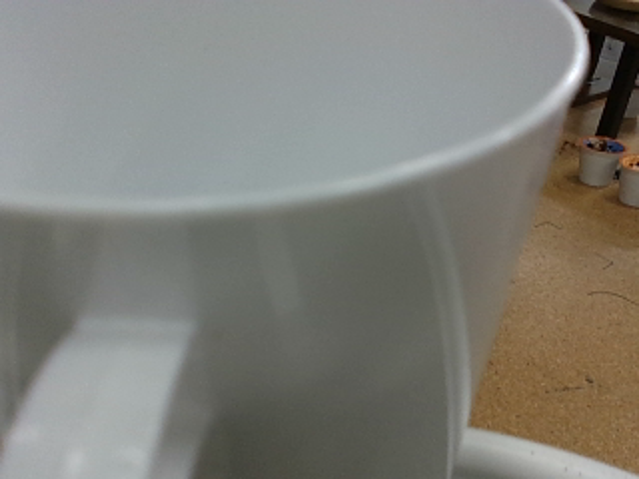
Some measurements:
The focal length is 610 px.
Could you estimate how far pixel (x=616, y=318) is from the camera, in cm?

50.1 centimetres.

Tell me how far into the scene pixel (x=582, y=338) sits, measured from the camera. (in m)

0.480 metres.

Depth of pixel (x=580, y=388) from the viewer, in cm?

43.4 centimetres.

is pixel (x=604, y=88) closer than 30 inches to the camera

No.

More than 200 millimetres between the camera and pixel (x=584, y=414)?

Yes.

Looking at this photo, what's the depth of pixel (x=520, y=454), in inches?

6.1 inches.

